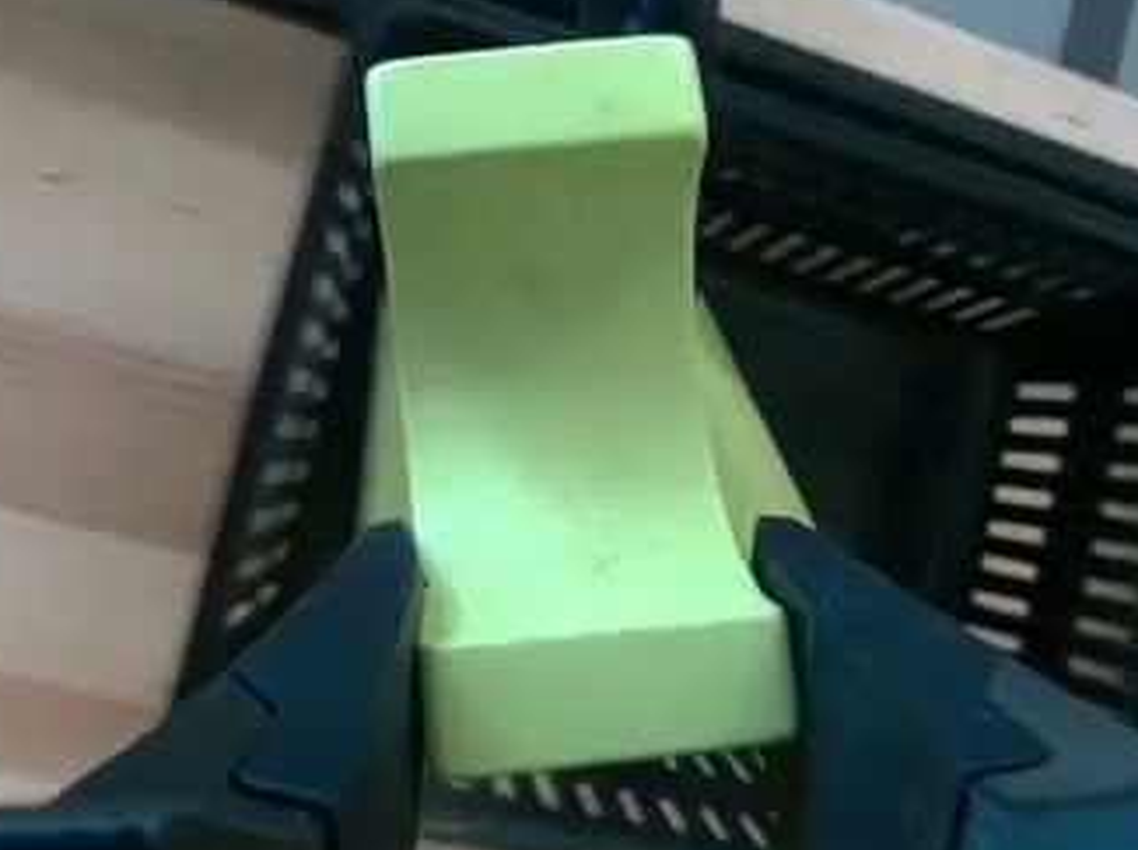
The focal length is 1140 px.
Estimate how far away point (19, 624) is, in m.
0.20
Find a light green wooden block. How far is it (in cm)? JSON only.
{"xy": [558, 414], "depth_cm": 10.7}
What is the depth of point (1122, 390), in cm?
20.9
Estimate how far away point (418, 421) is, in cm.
10.8
